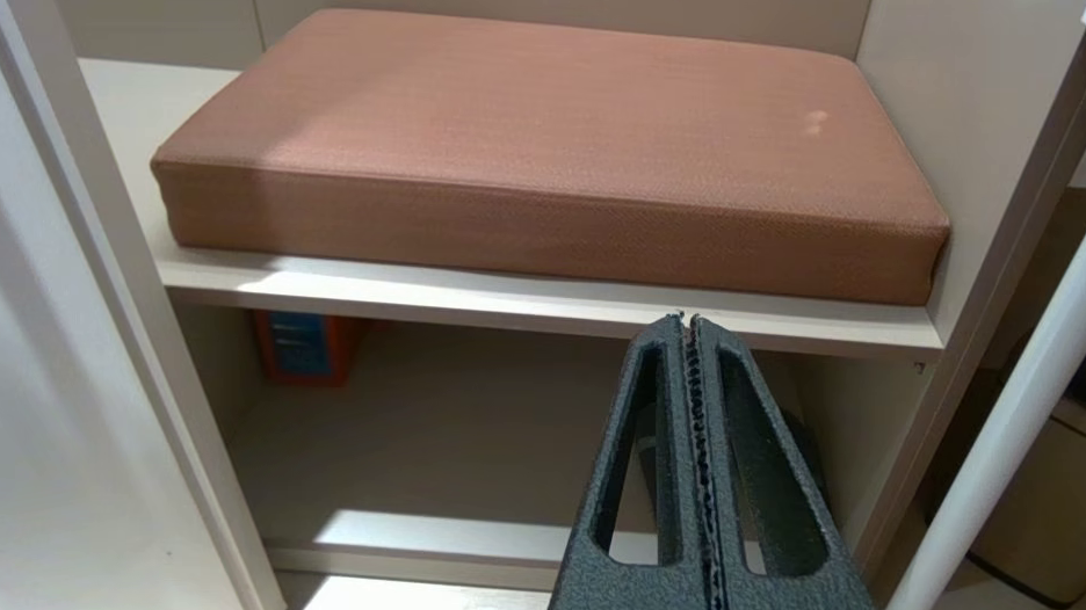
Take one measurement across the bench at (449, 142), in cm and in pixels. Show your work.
True size ≈ 67.6 cm
Endpoints: (188, 121), (926, 182)
Size in pixels = √((926 - 188)² + (182 - 121)²) = 741 px
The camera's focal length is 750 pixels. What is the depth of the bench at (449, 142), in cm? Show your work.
Depth = focal length · true size / size in pixels = 750 · 67.6 / 741 = 68.4 cm
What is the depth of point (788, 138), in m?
0.729
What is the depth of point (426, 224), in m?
0.655
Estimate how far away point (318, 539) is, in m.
0.887
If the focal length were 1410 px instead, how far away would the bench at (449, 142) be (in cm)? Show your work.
Depth = focal length · true size / size in pixels = 1410 · 67.6 / 741 = 128.6 cm
